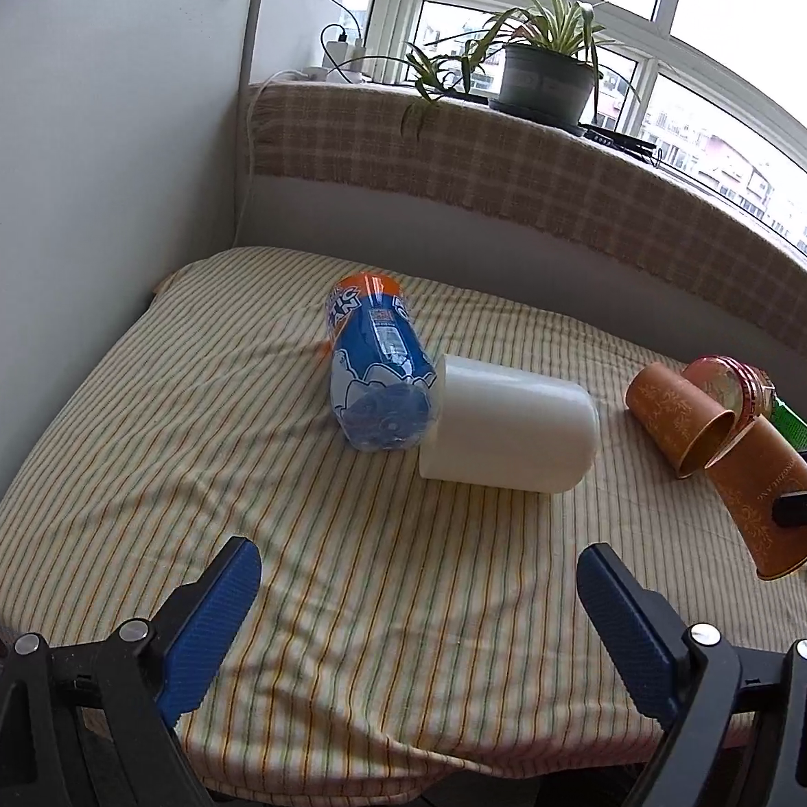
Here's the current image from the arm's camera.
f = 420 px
compared to the large copper cup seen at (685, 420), the blue bottle is more to the left in this shot.
In this photo, the way the striped cloth seen at (418, 637) must go, left or right, to reach the large copper cup is right.
In terms of distance from the viewer, the large copper cup is, compared with the striped cloth seen at (418, 637), farther.
the on-screen vertical direction for getting the large copper cup to the striped cloth seen at (418, 637) is down
The vertical direction in the picture that takes the blue bottle to the striped cloth seen at (418, 637) is down.
